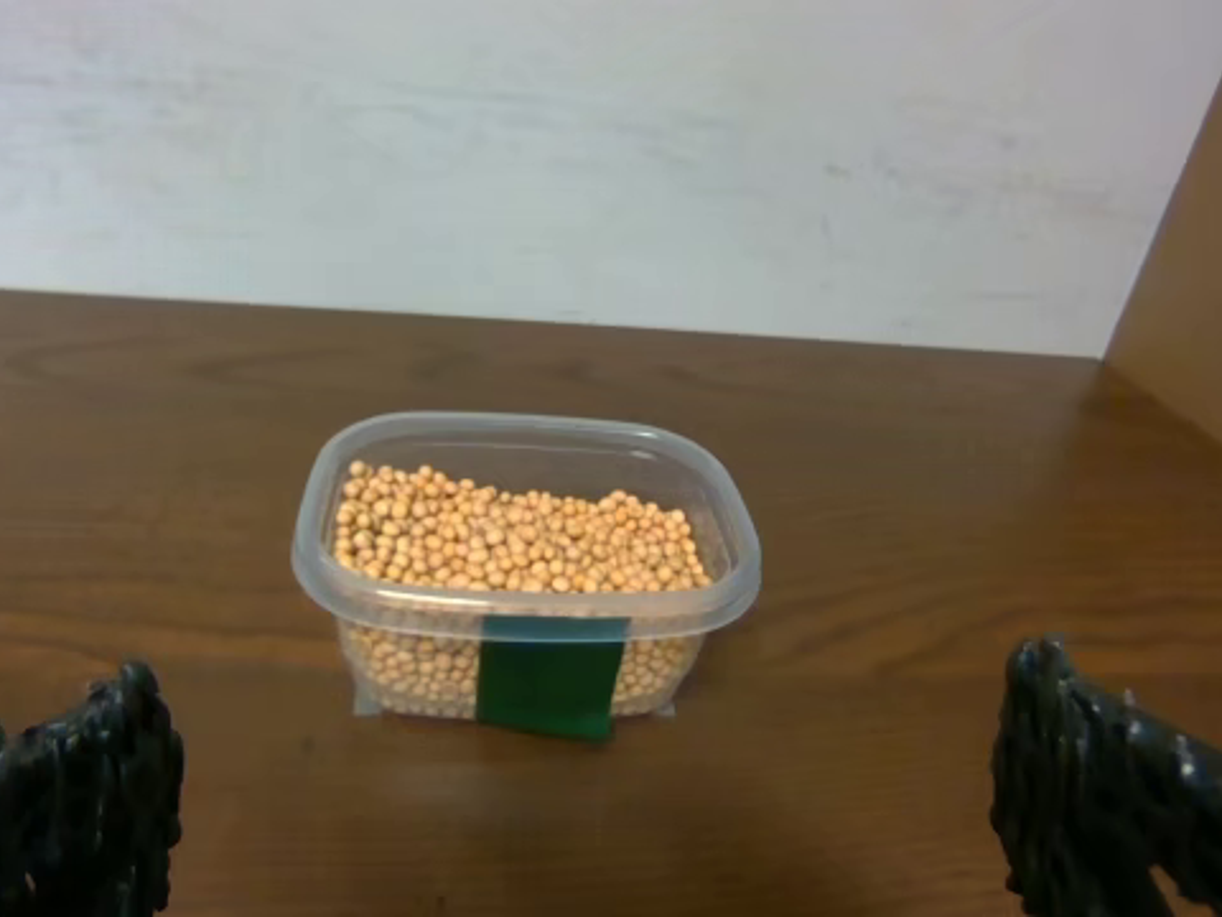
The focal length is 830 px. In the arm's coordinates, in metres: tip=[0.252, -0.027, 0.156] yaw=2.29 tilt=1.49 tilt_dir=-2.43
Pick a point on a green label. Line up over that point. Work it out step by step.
Green label: pixel (551, 658)
Where the gripper would land: below the image
Error right in the image ≈ 0.004 m
Error up in the image ≈ 0.137 m
Image right, in the arm's axes = (cos(yaw), sin(yaw)) = (cos(2.29), sin(2.29)) = (-0.659, 0.752)
Image up, in the arm's axes = (-sin(yaw), cos(yaw)) = (-0.752, -0.659)
Move = error right * image right + error up * image up = 0.004 * (-0.659, 0.752) + 0.137 * (-0.752, -0.659) = (-0.106, -0.087) m
Goal = tip + move = (0.252, -0.027) + (-0.106, -0.087) = (0.146, -0.114) m
Distance to move = sqrt((-0.106)^2 + (-0.087)^2) = 0.137 m
Lined up already (within 0.02 m)? 0.137 >= 0.02, so no
